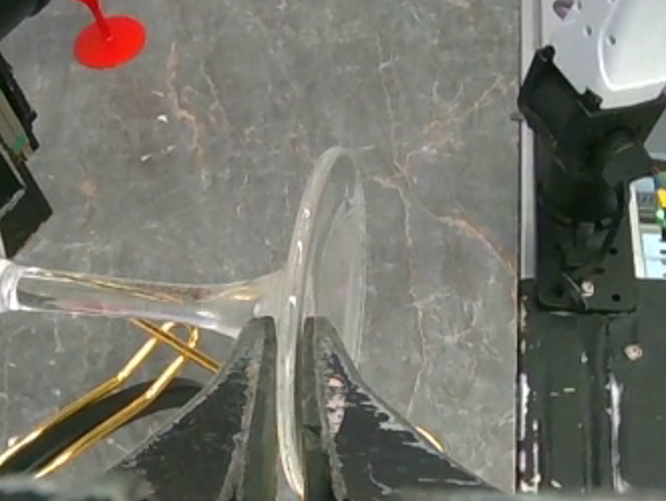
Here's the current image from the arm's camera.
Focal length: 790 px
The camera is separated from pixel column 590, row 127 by 19.2 inches.
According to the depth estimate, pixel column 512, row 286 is 23.3 inches from the camera.
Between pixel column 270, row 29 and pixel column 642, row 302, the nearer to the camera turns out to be pixel column 642, row 302.
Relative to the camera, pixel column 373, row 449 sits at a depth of 3.4 inches.
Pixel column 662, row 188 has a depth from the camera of 24.4 inches.
